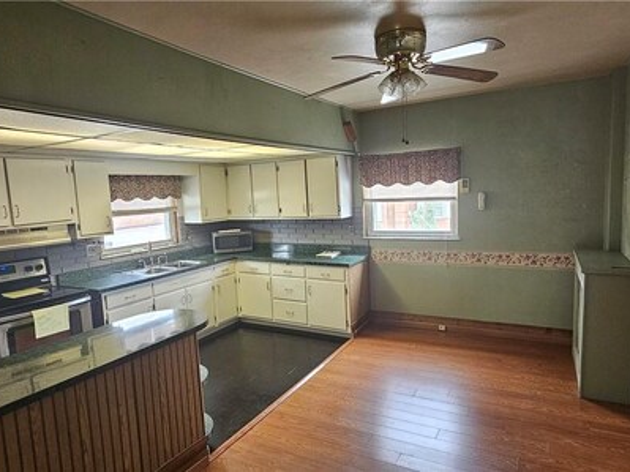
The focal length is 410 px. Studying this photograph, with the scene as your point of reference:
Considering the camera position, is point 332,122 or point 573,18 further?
point 332,122

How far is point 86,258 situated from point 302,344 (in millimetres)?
2247

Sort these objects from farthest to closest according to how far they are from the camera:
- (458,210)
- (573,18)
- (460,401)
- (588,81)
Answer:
(458,210), (588,81), (460,401), (573,18)

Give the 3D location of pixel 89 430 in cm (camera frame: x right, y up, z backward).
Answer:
(-102, -88, -182)

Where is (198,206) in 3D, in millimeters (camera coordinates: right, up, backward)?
(-1359, 345, -4693)

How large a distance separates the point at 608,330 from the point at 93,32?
11.6 feet

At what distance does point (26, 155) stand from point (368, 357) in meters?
3.26

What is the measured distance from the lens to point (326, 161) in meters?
4.39

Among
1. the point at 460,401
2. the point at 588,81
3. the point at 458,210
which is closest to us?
the point at 460,401

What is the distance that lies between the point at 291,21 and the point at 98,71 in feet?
3.03

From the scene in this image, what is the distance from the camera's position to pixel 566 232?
376 cm

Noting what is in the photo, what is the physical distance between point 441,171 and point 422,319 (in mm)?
1601

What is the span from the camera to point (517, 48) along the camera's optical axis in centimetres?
254

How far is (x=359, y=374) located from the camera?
342 centimetres

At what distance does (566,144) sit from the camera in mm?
3650

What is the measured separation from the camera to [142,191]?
4287 millimetres

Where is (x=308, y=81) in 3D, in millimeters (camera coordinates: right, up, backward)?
(-52, 1131, -2988)

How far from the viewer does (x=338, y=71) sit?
2798mm

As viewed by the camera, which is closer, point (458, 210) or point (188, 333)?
point (188, 333)

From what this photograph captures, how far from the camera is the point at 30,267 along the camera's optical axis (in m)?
3.27

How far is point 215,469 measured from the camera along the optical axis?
2.31 metres

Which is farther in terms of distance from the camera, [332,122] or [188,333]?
[332,122]

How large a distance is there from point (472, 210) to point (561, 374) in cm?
163
